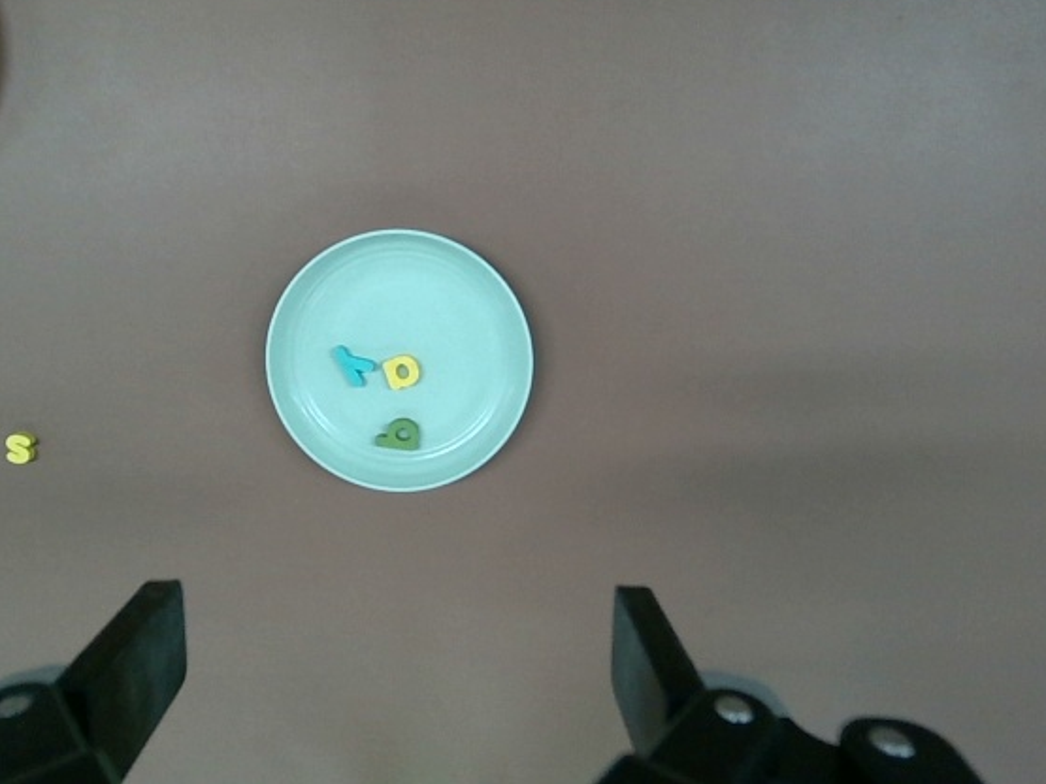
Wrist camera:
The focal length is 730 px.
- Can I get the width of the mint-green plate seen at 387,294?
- 19.8 cm
